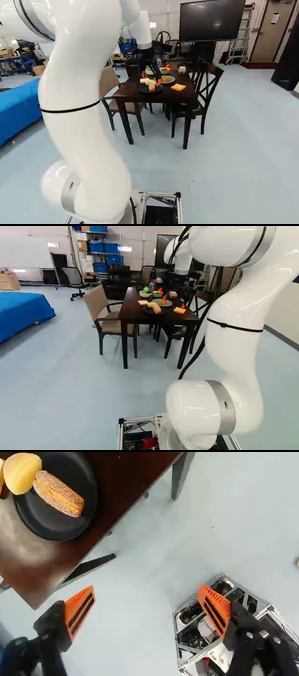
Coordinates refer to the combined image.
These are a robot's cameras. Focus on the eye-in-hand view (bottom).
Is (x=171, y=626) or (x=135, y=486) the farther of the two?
(x=171, y=626)

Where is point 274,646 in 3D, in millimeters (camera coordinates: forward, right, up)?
(98, 94, -62)

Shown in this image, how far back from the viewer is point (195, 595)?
1.183m

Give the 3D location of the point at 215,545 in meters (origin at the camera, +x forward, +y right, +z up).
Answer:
(1.064, 0.528, 0.146)

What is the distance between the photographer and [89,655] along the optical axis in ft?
4.781

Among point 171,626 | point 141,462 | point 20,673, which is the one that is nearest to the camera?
point 20,673

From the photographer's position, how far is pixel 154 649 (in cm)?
135.9

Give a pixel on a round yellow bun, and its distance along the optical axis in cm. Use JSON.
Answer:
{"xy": [21, 472], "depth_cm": 30.6}

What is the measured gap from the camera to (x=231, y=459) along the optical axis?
3.020 ft

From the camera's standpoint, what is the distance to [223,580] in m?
0.995

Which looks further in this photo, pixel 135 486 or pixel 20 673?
pixel 135 486

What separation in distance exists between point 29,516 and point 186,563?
3.308ft

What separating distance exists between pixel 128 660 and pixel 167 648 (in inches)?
17.93

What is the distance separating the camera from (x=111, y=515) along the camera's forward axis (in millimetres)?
360

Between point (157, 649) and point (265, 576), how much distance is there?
1189mm

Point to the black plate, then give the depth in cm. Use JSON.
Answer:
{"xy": [85, 483], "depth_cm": 33.9}

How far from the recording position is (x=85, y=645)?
1429 millimetres

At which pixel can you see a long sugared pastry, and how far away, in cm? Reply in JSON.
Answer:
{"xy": [58, 494], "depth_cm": 30.5}

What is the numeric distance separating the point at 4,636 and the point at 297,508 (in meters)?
3.259

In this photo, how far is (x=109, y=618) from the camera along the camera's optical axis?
4.325 feet
